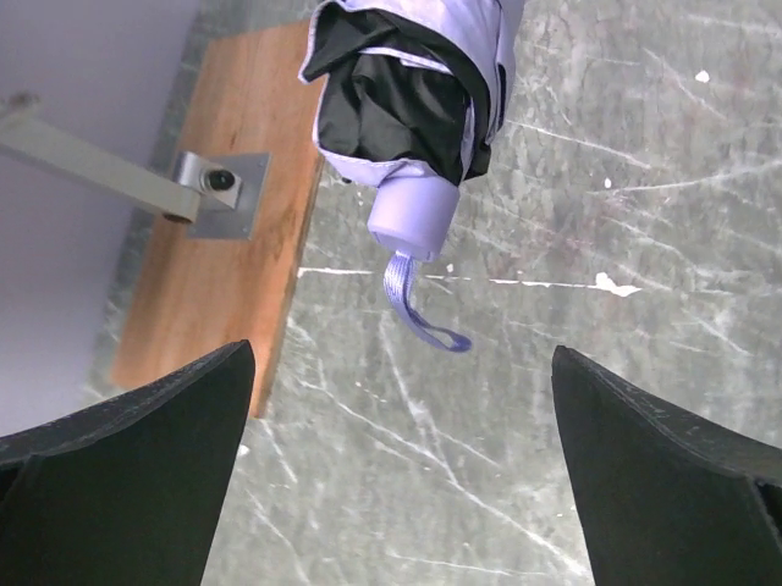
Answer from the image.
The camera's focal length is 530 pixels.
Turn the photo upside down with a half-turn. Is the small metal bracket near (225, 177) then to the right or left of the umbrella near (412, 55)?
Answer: right
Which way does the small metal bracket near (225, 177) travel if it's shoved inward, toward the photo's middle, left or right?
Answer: right
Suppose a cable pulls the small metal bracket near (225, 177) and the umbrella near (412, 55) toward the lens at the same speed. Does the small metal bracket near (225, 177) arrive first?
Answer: no
